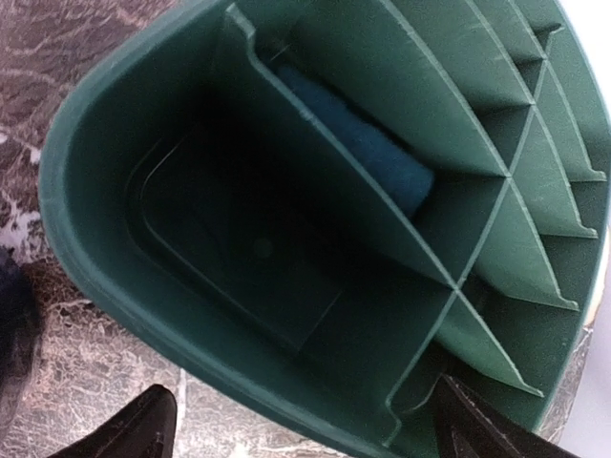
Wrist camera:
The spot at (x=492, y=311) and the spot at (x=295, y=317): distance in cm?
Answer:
Somewhere around 14.7 centimeters.
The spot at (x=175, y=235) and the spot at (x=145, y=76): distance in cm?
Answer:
Somewhere around 8.3 centimeters.
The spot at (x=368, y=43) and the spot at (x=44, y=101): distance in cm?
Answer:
Somewhere around 14.1 centimeters.
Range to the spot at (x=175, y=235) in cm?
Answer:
Around 13.3 centimeters.
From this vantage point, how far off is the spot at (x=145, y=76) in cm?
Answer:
I'd say 6.0 centimeters.
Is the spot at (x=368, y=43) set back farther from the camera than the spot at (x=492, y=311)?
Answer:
no
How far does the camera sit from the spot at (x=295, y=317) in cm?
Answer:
Around 15.5 centimeters.
